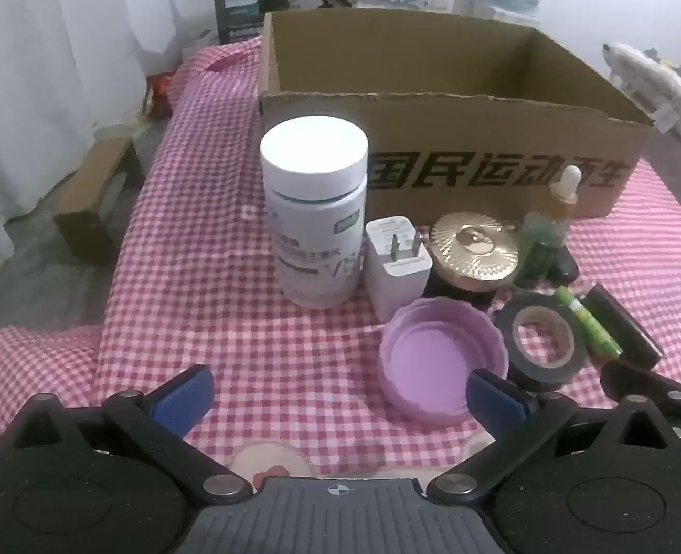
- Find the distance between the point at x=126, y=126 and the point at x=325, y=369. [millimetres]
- I get 1424 mm.
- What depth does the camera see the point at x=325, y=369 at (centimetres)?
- 22.0 cm, roughly.
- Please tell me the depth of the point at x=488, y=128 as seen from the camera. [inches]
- Around 8.7 in.
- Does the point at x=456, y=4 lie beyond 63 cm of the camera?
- Yes.
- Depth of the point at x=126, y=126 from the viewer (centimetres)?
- About 123.4 cm.
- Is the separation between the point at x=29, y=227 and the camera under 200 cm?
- Yes.
